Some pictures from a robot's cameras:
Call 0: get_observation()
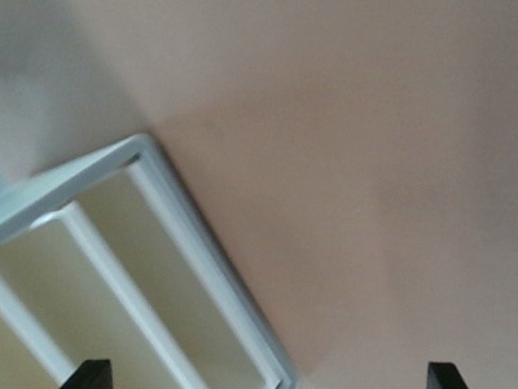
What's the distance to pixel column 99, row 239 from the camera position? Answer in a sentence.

It's about 15.8 inches away.

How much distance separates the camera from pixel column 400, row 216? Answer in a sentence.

That's 11.9 inches.

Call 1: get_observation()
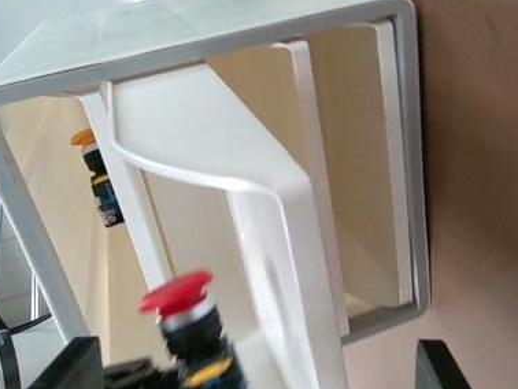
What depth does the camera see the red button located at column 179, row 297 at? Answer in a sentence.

It's 12.9 inches away.

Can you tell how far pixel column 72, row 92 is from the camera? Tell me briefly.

Somewhere near 12.8 inches.

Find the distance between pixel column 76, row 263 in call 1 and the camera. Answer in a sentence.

It's 16.5 inches away.

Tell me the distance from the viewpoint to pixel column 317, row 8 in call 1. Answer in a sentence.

I'd estimate 13.6 inches.

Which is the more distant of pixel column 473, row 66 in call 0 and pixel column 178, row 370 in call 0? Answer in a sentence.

The farther one is pixel column 178, row 370 in call 0.

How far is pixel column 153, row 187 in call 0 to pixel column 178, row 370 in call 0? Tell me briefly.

Roughly 5.8 inches.

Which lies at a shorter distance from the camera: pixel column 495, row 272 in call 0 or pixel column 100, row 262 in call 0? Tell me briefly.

Pixel column 495, row 272 in call 0, I think.

